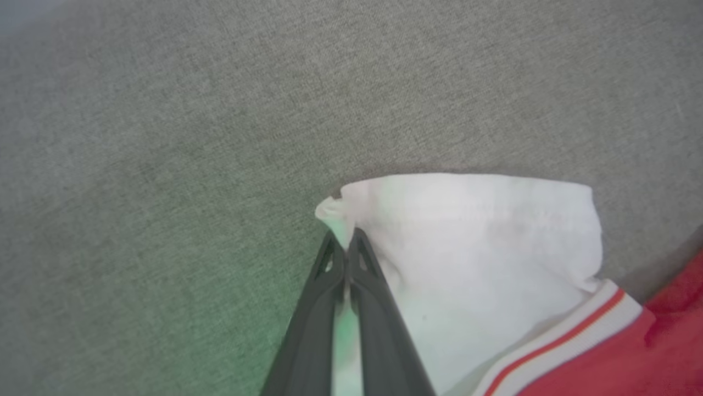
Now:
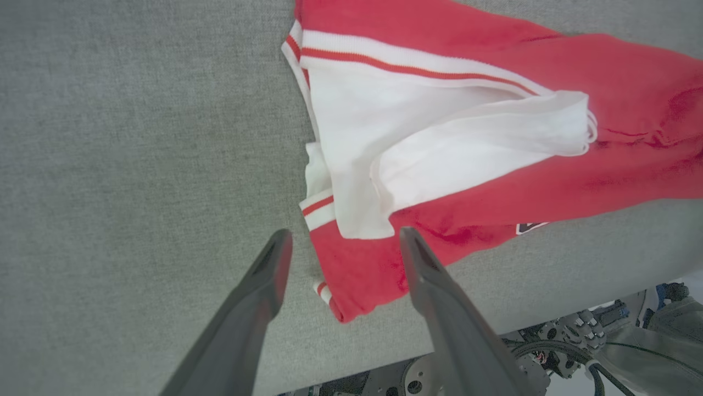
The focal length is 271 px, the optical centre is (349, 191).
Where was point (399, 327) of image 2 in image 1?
out of view
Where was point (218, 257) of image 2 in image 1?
out of view
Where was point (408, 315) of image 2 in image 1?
out of view
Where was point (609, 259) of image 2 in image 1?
out of view
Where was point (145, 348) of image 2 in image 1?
out of view
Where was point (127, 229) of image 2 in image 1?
out of view
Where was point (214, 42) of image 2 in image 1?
out of view
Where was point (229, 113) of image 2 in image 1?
out of view
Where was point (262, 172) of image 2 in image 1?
out of view
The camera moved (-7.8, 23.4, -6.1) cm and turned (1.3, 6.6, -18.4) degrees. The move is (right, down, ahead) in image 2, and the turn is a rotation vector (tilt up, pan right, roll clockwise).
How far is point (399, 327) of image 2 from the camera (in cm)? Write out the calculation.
Same point in image 1: out of view, so can't triangulate
Depth by eye ≈ 20.9 cm
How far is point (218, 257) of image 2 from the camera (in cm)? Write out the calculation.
Same point in image 1: out of view, so can't triangulate
Depth by eye ≈ 16.0 cm
